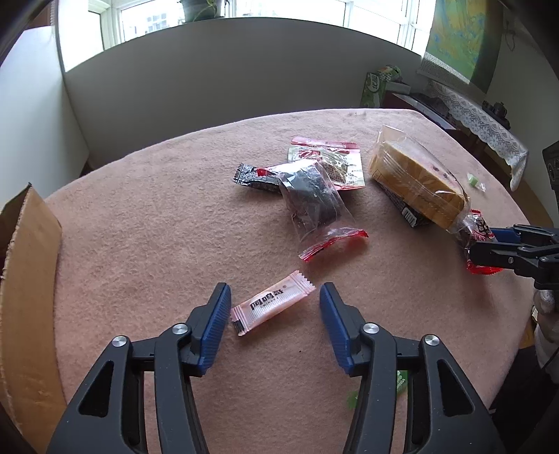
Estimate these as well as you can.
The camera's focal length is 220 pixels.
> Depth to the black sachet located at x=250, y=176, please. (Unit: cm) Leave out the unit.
17.5
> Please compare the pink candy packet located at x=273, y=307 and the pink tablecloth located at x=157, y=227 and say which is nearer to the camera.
pink candy packet
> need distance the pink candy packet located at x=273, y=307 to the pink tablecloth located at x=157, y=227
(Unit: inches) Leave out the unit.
4.3
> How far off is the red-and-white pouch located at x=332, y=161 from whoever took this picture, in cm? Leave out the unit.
19.1
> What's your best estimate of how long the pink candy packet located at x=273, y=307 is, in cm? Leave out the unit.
5.0
